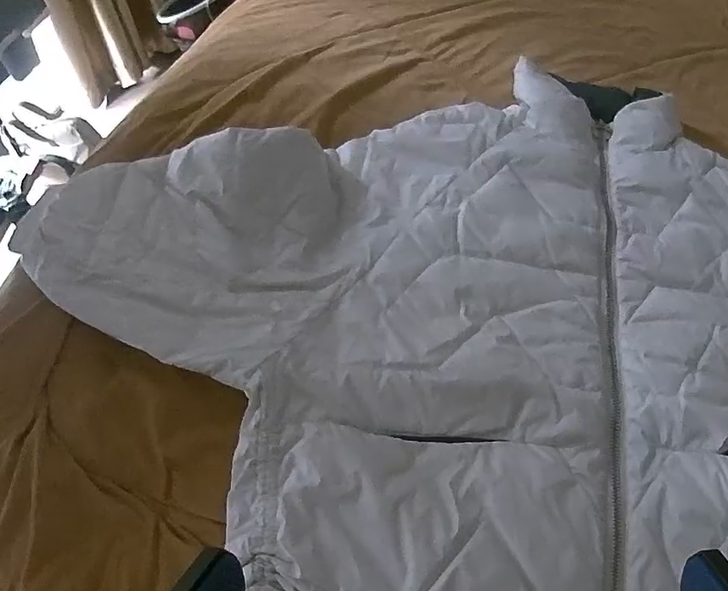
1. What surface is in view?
A wrinkled brownish-tan cloth cover, which looks like a bedspread.
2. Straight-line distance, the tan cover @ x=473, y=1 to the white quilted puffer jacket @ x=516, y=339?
about 27.3 inches
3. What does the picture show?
A white quilted jacket with a front zip is laid out on a brownish-tan cloth, with gripper tips at the bottom edge and some clutter in the bright top-left corner.
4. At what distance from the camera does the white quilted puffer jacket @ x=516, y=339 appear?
about 16.8 inches
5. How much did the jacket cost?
I can't tell the jacket's price from the photo.
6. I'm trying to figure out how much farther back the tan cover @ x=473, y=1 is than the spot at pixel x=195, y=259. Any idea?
about 12.0 inches
